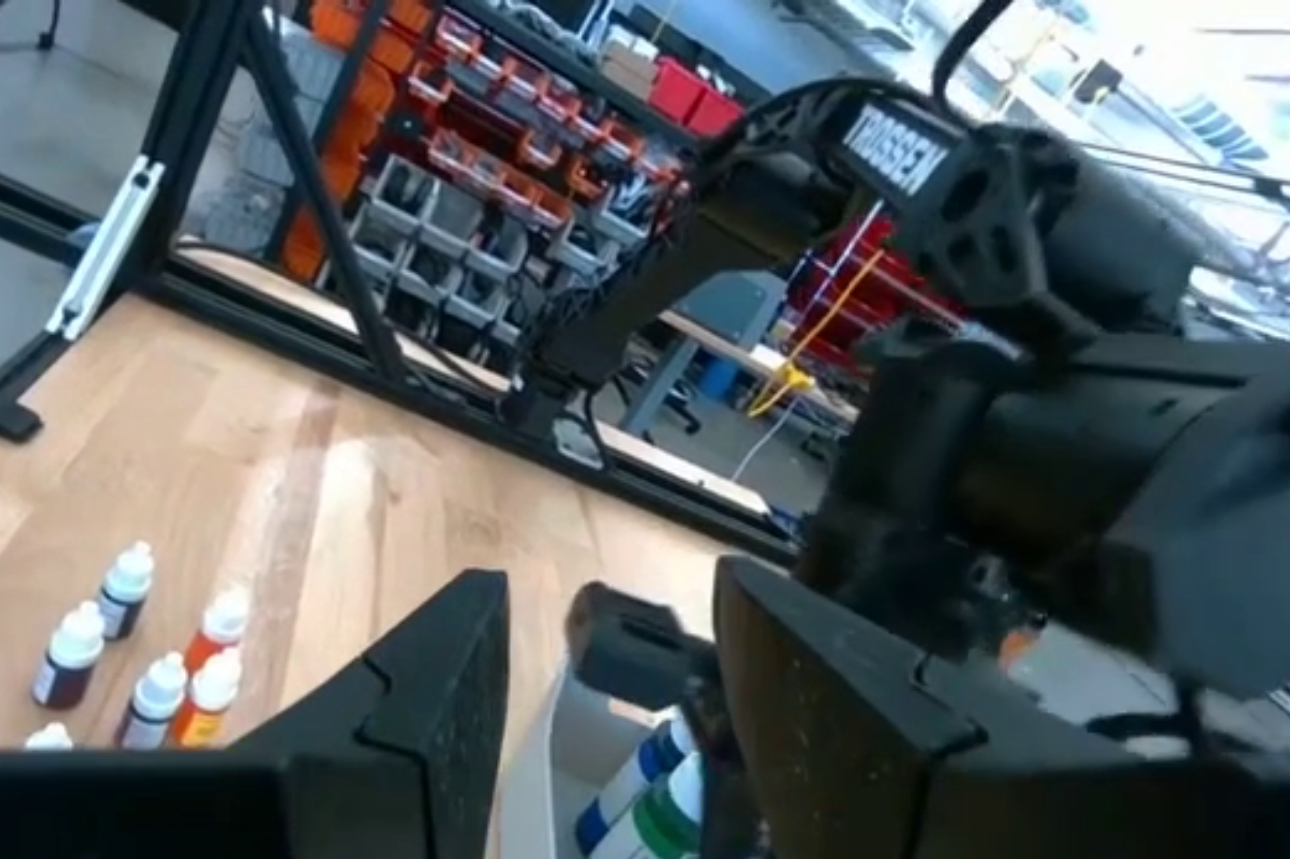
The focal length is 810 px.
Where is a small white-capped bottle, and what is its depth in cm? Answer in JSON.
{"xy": [127, 580], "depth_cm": 34.6}
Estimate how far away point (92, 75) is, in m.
3.66
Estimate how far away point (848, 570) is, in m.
0.24
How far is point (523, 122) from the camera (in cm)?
214.4
